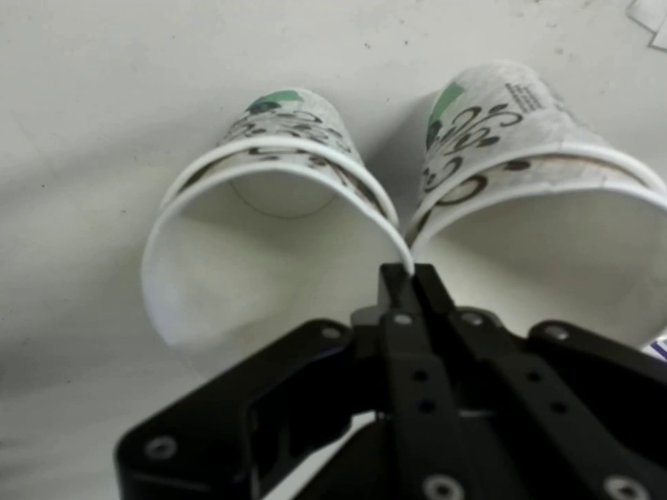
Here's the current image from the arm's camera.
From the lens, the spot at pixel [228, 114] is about 284 millimeters away.
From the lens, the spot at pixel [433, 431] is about 81 millimeters away.
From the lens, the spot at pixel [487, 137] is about 181 millimeters away.
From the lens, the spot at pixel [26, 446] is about 452 millimeters away.
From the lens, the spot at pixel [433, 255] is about 189 millimeters away.
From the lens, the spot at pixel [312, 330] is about 119 millimeters away.
